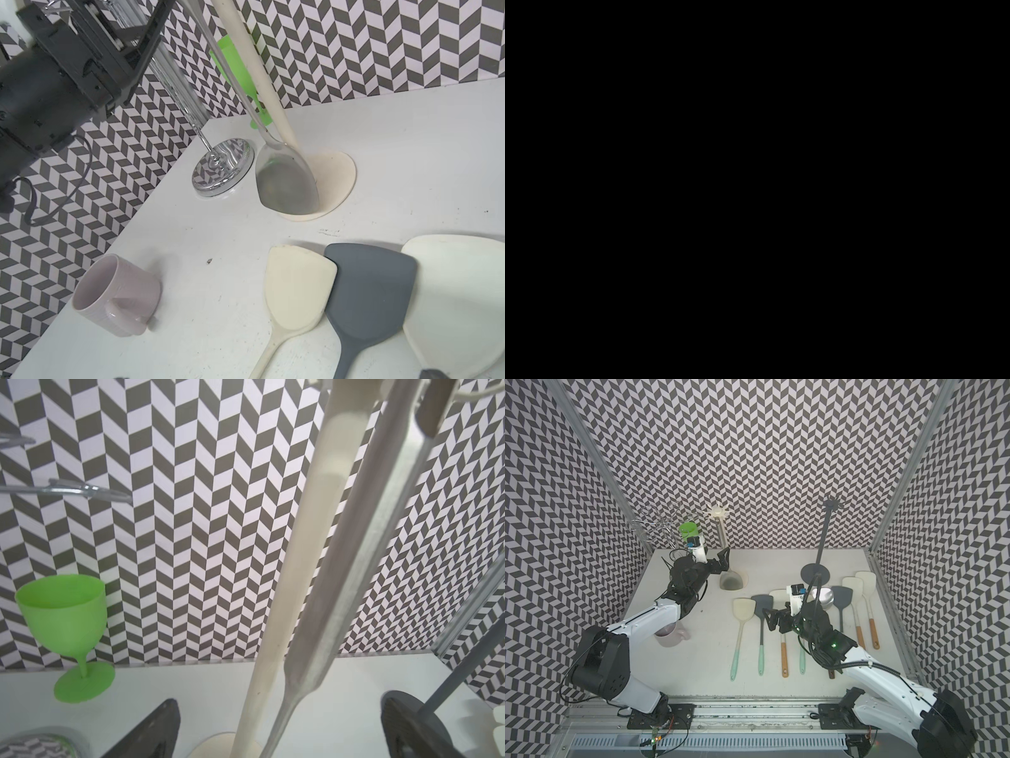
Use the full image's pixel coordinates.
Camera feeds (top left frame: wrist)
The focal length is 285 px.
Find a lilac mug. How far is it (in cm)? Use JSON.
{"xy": [116, 295], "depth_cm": 40.6}
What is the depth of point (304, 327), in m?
0.316
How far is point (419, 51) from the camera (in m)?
0.438
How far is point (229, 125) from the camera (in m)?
0.722
